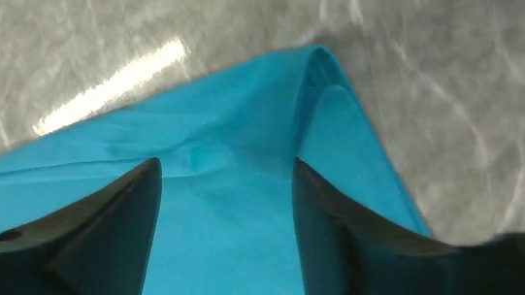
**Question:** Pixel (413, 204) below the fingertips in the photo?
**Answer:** Yes.

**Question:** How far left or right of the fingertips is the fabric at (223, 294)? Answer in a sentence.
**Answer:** That's 4 mm to the left.

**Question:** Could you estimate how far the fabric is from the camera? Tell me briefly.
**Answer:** Approximately 245 mm.

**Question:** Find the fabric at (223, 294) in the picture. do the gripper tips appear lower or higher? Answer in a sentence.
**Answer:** In the picture, the gripper tips appear higher than the fabric at (223, 294).

